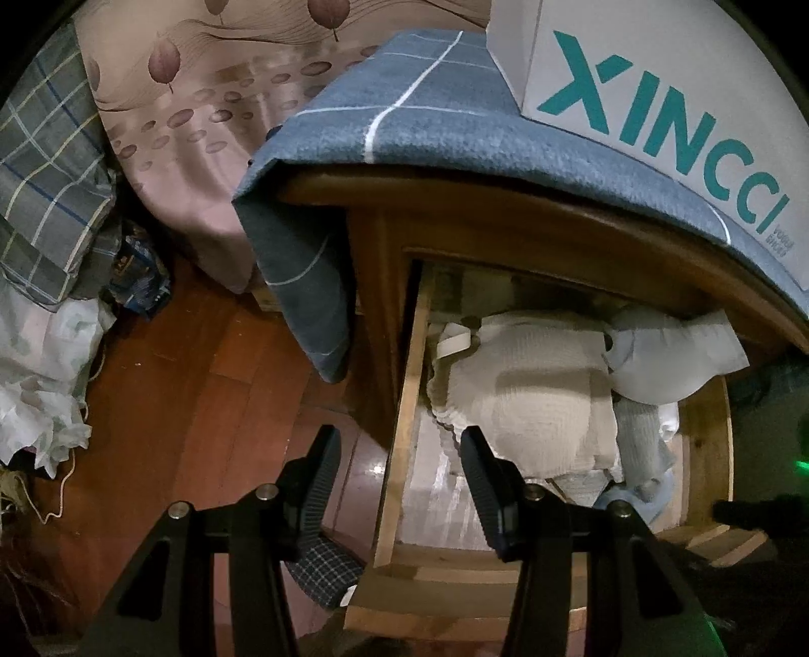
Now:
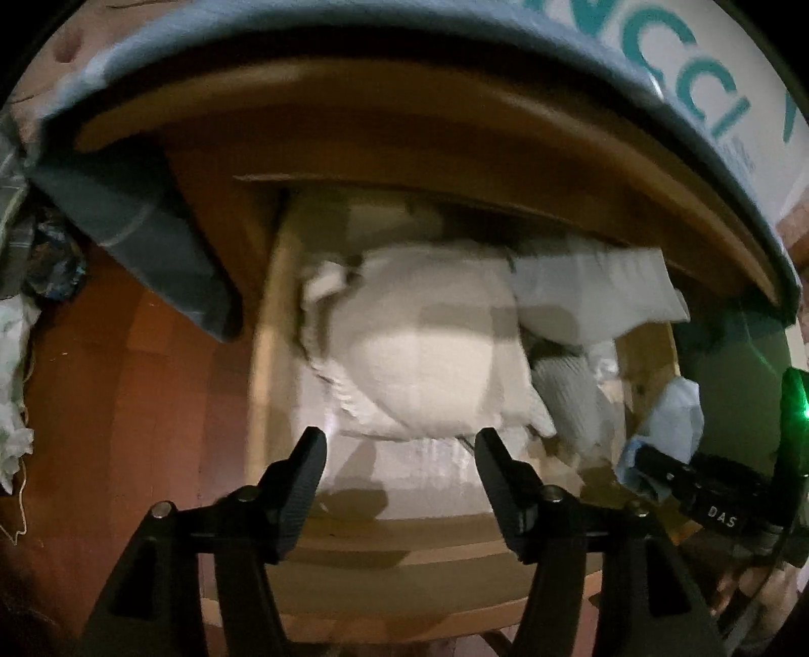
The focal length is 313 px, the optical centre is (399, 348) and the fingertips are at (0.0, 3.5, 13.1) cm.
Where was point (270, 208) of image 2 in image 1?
[406, 273]
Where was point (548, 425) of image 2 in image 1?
[619, 470]
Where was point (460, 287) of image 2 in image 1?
[565, 352]
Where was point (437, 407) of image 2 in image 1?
[543, 452]
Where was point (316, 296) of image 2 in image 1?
[445, 353]
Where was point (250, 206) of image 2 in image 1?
[402, 271]
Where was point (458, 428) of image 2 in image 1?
[560, 469]
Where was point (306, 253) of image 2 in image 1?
[433, 314]
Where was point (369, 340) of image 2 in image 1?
[488, 394]
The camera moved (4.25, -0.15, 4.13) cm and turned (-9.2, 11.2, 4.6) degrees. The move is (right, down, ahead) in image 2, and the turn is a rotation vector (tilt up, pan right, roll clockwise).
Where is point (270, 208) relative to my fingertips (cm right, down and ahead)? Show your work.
Match in image 1: (406, 273)
Lens distortion: too large to triangulate
Depth by eye ≈ 17.7 cm
Right of the camera ≈ -8.5 cm
Down from the camera ≈ -9.1 cm
From the fingertips = (right, down, depth) - fingertips = (-8.5, -9.1, 17.7) - (0.0, 3.5, 13.1) = (-8.5, -12.6, 4.6) cm
Would closing now pinch that exact spot? no
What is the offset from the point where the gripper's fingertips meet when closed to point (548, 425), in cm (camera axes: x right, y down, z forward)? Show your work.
Match in image 1: (619, 470)
Lens distortion: too large to triangulate
Depth by eye ≈ 20.7 cm
Right of the camera ≈ 11.0 cm
Down from the camera ≈ 5.7 cm
From the fingertips = (right, down, depth) - fingertips = (11.0, 5.7, 20.7) - (0.0, 3.5, 13.1) = (11.0, 2.2, 7.6) cm
Would closing now pinch that exact spot? no
